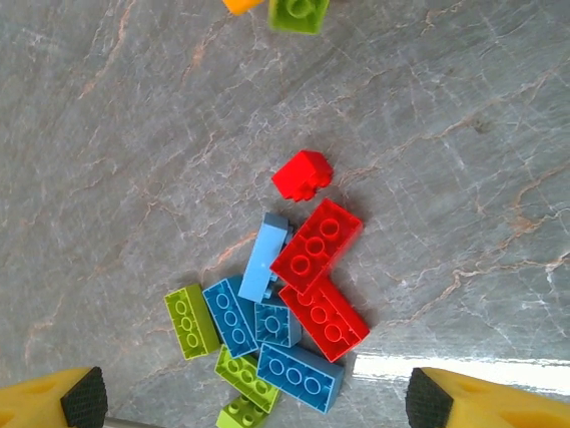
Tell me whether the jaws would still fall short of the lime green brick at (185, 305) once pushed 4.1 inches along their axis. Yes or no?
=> yes
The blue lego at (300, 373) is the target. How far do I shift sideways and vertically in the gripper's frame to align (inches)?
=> right: 1.4 inches / down: 5.9 inches
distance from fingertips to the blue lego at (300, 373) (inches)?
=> 8.6 inches
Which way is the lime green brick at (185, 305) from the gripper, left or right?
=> left
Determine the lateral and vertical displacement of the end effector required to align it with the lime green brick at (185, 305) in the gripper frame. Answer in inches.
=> left: 2.5 inches / down: 5.6 inches
